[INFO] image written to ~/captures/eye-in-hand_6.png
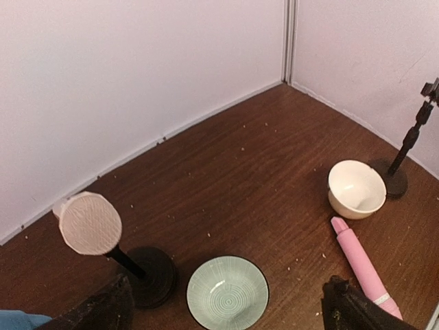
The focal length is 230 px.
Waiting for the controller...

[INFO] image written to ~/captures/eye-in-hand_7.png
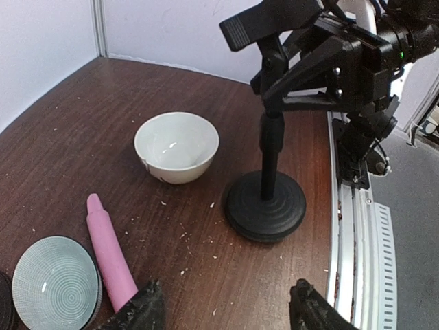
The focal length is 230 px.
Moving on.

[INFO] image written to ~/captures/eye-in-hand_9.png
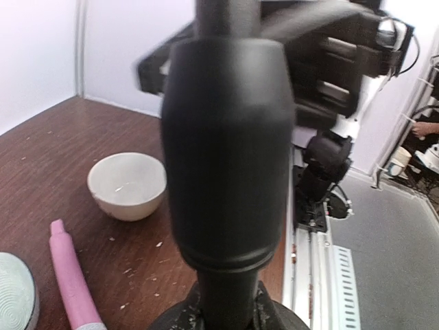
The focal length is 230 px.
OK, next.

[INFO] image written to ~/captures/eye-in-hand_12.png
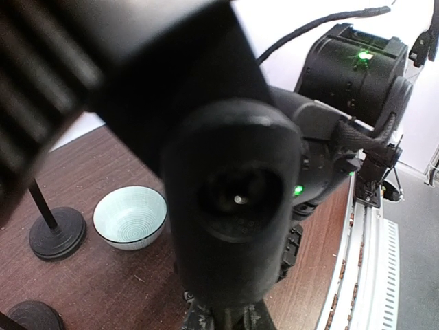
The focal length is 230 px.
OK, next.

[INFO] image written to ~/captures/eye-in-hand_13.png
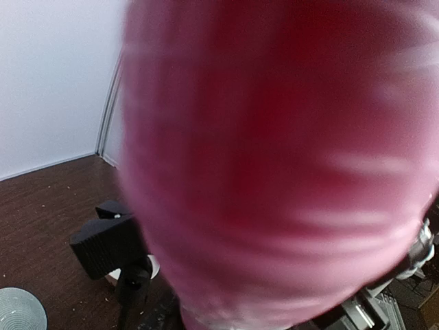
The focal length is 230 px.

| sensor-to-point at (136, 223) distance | 118 millimetres |
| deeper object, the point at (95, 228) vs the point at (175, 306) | the point at (95, 228) |
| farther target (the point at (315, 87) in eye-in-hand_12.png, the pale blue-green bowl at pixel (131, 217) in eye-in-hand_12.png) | the pale blue-green bowl at pixel (131, 217) in eye-in-hand_12.png |
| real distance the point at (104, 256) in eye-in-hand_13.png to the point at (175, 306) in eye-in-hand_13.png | 59 millimetres |
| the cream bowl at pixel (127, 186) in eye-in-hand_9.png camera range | 352 millimetres |
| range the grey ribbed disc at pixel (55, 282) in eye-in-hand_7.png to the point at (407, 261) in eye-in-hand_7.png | 512 millimetres |
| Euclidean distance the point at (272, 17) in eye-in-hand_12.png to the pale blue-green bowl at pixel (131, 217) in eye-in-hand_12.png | 704 millimetres |
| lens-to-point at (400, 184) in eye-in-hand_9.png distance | 635 millimetres |
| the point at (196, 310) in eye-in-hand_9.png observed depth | 69 millimetres |
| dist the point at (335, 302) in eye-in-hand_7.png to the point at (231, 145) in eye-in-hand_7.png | 299 millimetres |
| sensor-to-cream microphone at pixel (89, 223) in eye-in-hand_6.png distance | 145 millimetres |
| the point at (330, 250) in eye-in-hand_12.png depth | 346 millimetres |
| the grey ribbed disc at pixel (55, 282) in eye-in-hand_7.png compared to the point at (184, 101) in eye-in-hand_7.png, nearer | the grey ribbed disc at pixel (55, 282) in eye-in-hand_7.png |
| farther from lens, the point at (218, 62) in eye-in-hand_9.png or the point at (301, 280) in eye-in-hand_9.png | the point at (301, 280) in eye-in-hand_9.png |
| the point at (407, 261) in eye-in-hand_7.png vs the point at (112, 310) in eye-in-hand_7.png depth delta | 74 millimetres |
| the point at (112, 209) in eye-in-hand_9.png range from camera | 270 millimetres |
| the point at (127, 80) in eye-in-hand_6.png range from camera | 460 millimetres |
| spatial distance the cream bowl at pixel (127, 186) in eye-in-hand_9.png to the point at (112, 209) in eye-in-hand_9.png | 87 millimetres |
